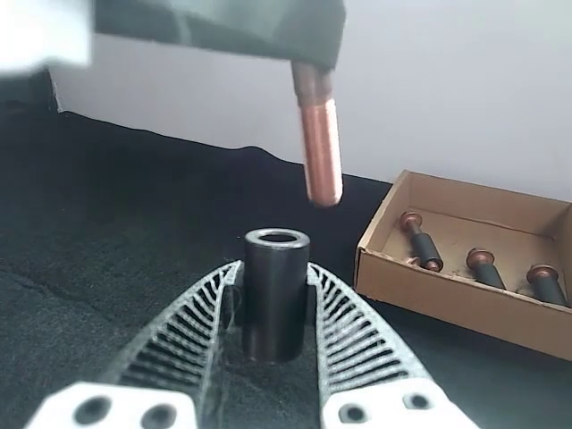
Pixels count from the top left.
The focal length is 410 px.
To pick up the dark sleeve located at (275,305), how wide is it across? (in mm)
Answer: That'd be about 19 mm.
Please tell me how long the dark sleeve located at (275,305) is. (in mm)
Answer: I'd say 41 mm.
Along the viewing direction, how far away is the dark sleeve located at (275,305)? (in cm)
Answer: I'd say 11.8 cm.
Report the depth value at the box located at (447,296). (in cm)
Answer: 26.5 cm, roughly.
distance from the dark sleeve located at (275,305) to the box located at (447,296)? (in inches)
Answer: Close to 7.3 in.
